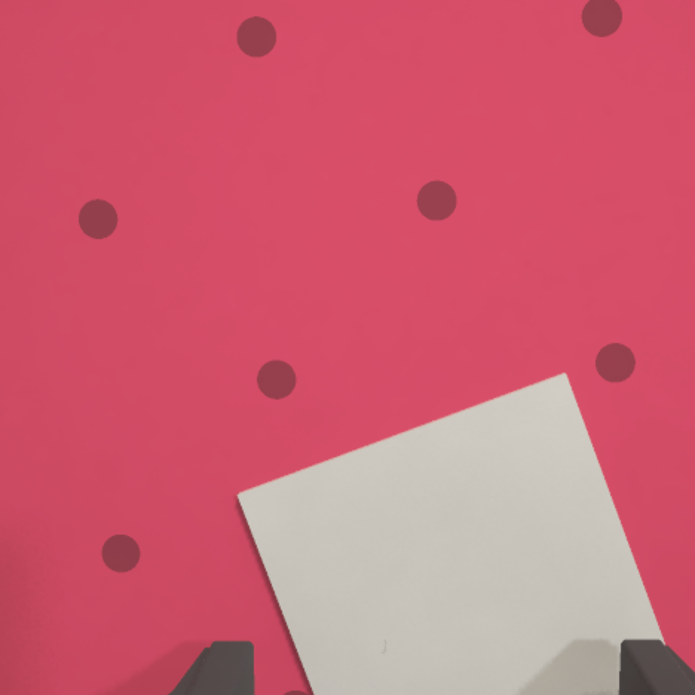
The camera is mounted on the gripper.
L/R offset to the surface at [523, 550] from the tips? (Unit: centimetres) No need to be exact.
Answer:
right: 2 centimeters
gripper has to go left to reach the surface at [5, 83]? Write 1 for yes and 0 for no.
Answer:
1
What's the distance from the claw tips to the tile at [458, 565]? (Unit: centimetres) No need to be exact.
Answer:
2 centimeters
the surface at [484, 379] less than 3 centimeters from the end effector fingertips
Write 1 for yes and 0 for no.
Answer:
0
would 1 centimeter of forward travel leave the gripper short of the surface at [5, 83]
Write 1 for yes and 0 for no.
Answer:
1
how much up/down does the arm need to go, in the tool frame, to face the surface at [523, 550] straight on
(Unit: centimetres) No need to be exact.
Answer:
up: 2 centimeters
